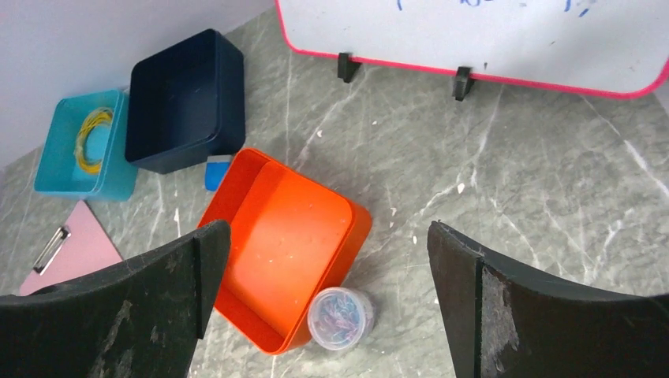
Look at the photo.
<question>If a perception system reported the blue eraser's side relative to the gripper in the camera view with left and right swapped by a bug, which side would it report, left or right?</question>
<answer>Right.</answer>
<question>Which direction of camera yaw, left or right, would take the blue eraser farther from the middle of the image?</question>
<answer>Right.</answer>
